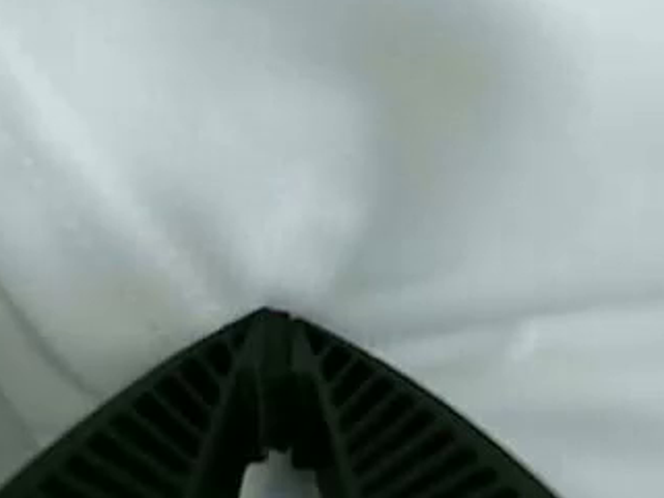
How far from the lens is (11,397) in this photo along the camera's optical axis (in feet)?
0.41

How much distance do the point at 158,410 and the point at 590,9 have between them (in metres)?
0.07

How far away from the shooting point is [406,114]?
0.408 feet

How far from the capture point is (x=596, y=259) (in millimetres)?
128

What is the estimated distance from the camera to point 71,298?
132 millimetres

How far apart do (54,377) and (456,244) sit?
0.185ft

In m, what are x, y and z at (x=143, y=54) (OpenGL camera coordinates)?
(-0.025, 0.026, -0.124)

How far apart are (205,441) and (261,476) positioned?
3.4 centimetres

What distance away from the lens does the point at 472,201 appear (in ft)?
0.41

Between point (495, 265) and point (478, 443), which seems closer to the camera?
point (478, 443)

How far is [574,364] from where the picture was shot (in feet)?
0.44

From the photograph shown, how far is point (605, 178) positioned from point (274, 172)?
4.5cm

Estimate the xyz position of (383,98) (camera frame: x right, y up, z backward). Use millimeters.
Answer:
(7, 20, -124)

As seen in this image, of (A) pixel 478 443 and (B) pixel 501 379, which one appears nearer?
(A) pixel 478 443

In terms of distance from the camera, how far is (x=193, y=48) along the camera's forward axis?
0.407 ft

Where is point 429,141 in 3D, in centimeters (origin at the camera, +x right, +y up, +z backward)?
(1.3, 1.4, -12.5)

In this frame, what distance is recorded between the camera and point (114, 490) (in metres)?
0.10

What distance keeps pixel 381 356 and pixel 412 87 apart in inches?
1.52

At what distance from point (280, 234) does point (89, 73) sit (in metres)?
0.03

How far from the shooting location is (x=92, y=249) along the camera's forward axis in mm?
130
